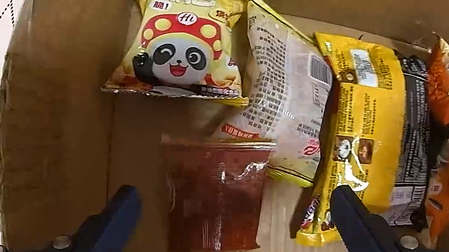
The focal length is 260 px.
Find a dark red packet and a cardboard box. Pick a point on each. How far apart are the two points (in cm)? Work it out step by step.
Dark red packet: pixel (215, 200), depth ≈ 14.5 cm
Cardboard box: pixel (69, 62), depth ≈ 10.7 cm
Offset across the image ≈ 10.0 cm
Depth offset = 14.5 - 10.7 = 3.8 cm
Distance = √(offset across the image² + depth offset²) = √(10.0² + 3.8²) = 10.7 cm
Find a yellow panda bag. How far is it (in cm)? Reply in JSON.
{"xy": [185, 45], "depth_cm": 13.7}
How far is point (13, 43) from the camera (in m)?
0.069
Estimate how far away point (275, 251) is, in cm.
16.9
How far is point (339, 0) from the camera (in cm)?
16.7
